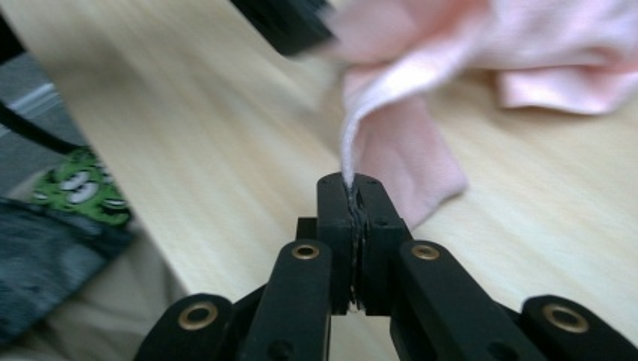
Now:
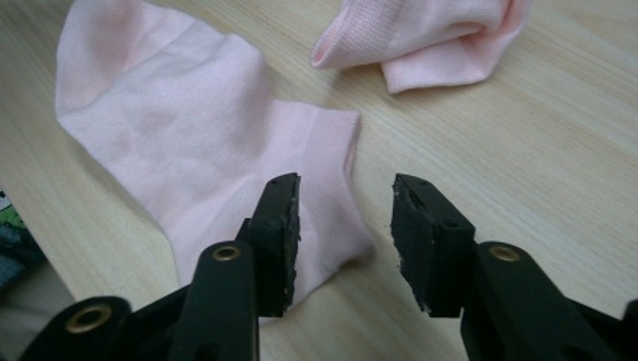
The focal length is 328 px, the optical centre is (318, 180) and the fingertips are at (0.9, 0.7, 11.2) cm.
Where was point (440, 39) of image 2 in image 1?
[568, 62]
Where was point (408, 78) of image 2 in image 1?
[531, 96]
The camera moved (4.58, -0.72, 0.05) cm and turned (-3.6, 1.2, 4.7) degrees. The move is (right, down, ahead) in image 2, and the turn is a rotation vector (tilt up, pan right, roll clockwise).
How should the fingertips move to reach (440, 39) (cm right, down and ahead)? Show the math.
Same point in image 1: (568, 62)
Lens distortion: small
Without the rotation = (568, 62) rotated by (3.6, -1.2, -4.7) degrees = (552, 20)
Shift in x = 552 − 440 = 112 px
Pixels from centre = 552 − 318 = 234 px
Depth = (focal length × move right − pixels from centre × move ahead) ÷ shift = (328 × 4.58 − 234 × 0.05) ÷ 112 = (1502.24 − 11.7) ÷ 112 = 1490.54 ÷ 112 = 13.3 cm
Right of the camera = (x − centre x) × depth ÷ focal length = (440 − 318) × 13.3 ÷ 328 = 4.9 cm
Down from the camera = (y − centre y) × depth ÷ focal length = (39 − 180) × 13.3 ÷ 328 = -5.7 cm
Offset = (right, down, depth) − fingertips = (4.9, -5.7, 13.3) − (0.9, 0.7, 11.2) = (4.0, -6.4, 2.1) cm
Would closing now pinch that exact spot? no
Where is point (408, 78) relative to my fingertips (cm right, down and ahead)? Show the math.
Same point in image 1: (531, 96)
Lens distortion: small
Without the rotation = (531, 96) rotated by (3.6, -1.2, -4.7) degrees = (517, 58)
Shift in x = 517 − 408 = 109 px
Pixels from centre = 517 − 318 = 199 px
Depth = (focal length × move right − pixels from centre × move ahead) ÷ shift = (328 × 4.58 − 199 × 0.05) ÷ 109 = (1502.24 − 9.95) ÷ 109 = 1492.29 ÷ 109 = 13.7 cm
Right of the camera = (x − centre x) × depth ÷ focal length = (408 − 318) × 13.7 ÷ 328 = 3.8 cm
Down from the camera = (y − centre y) × depth ÷ focal length = (78 − 180) × 13.7 ÷ 328 = -4.3 cm
Offset = (right, down, depth) − fingertips = (3.8, -4.3, 13.7) − (0.9, 0.7, 11.2) = (2.9, -5.0, 2.5) cm
Would closing now pinch that exact spot? no
